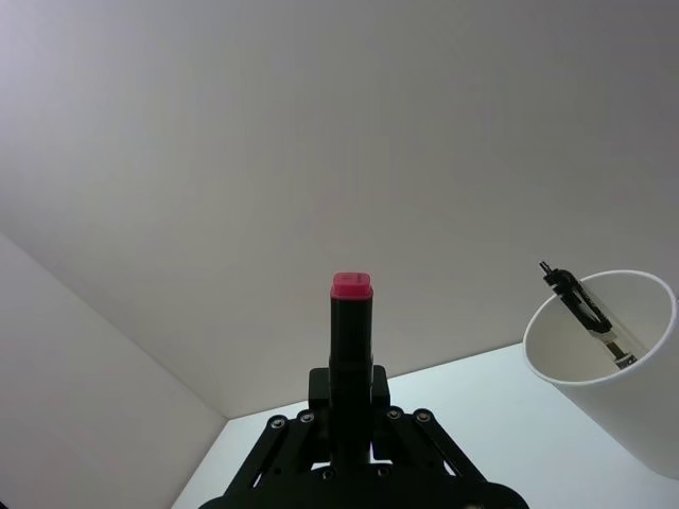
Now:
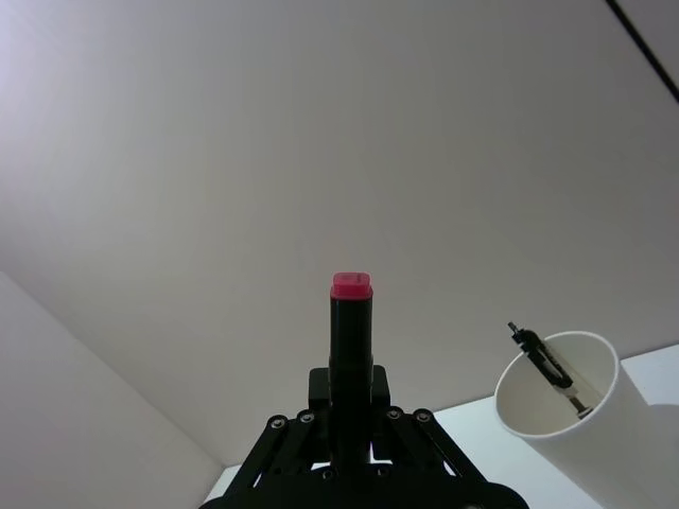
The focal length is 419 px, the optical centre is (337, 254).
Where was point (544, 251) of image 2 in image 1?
[579, 186]
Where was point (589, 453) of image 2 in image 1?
[636, 400]
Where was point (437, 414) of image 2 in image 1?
[448, 365]
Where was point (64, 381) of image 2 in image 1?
[61, 335]
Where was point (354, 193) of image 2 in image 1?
[367, 122]
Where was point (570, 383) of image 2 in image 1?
[609, 327]
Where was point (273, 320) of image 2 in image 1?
[276, 269]
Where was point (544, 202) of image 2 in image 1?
[585, 127]
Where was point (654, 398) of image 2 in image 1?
out of view
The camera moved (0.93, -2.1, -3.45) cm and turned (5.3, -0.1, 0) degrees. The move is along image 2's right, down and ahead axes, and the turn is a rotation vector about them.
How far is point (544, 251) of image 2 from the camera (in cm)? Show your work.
Same point in image 1: (579, 186)
Lens distortion: small
With the camera's turn undone = (579, 186) rotated by (-5.3, 0.1, 0) degrees = (577, 225)
Parallax in x = 577 - 544 = 33 px
Pixels from centre = 577 - 337 = 240 px
Depth = (focal length * move right - pixels from centre * move ahead) / parallax = (419 * 0.93 - 240 * (-3.45)) / 33 = (389.67 - (-828)) / 33 = 1217.67 / 33 = 36.9 cm
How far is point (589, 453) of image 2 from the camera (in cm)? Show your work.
Same point in image 1: (636, 400)
Lens distortion: small
With the camera's turn undone = (636, 400) rotated by (-5.3, 0.1, 0) degrees = (648, 445)
Parallax in x = 648 - 589 = 59 px
Pixels from centre = 648 - 337 = 311 px
Depth = (focal length * move right - pixels from centre * move ahead) / parallax = (419 * 0.93 - 311 * (-3.45)) / 59 = (389.67 - (-1072.95)) / 59 = 1462.62 / 59 = 24.8 cm
